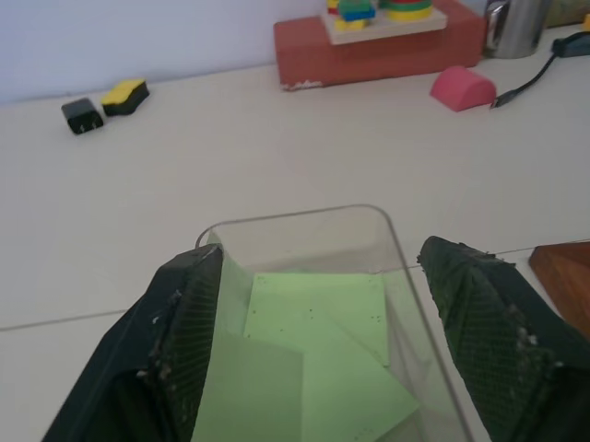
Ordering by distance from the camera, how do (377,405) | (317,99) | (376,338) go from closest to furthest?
(377,405) → (376,338) → (317,99)

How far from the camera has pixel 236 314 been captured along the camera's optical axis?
0.212m

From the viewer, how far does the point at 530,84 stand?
41.4 centimetres

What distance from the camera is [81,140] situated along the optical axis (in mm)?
447

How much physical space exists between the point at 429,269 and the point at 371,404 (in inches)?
4.27

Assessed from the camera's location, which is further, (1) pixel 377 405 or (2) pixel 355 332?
(2) pixel 355 332

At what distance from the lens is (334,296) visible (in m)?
0.229

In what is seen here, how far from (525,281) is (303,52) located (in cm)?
45.0

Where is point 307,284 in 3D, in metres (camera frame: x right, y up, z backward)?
(0.008, -0.039, -0.235)

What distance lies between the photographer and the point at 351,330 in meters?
0.210

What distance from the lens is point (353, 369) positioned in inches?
7.51

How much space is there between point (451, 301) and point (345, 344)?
127 millimetres

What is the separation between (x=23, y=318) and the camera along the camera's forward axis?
251 millimetres

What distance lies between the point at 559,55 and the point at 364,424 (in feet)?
1.767

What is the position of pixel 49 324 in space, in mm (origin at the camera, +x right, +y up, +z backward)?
(-169, -69, -244)

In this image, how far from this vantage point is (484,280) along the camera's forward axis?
7.2 cm

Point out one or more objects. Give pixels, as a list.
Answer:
- green note (253, 383)

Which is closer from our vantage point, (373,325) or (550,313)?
(550,313)
